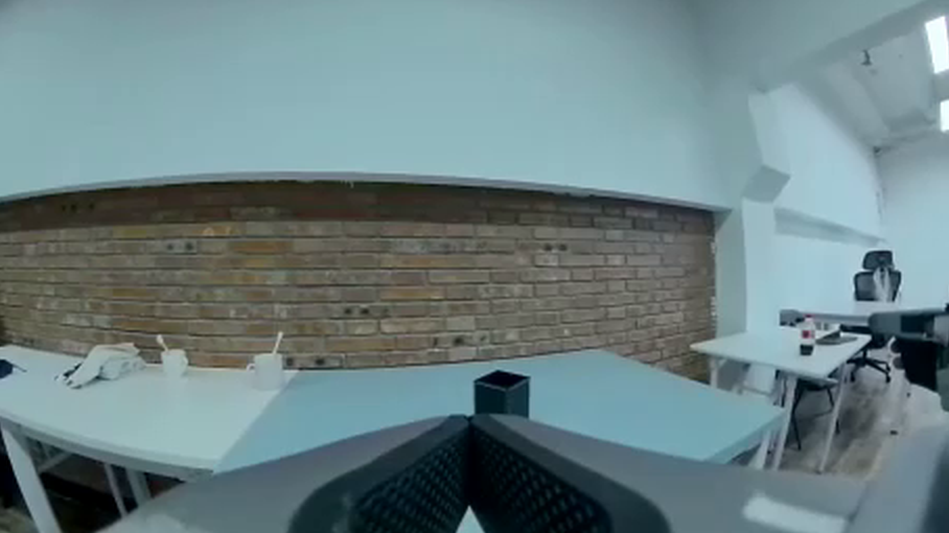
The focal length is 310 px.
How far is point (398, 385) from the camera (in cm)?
86.9
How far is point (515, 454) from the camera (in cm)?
8.0
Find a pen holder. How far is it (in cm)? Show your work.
Pixel: (502, 394)
Opposite edges: (472, 392), (529, 394)
Apparent size = sqrt((529 - 472)^2 + (394 - 392)^2) = 57 px
Real size: about 11.1 cm
Depth = focal length * real size / apparent size = 310 * 11.1 / 57 = 60.4 cm
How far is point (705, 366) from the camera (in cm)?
135.0
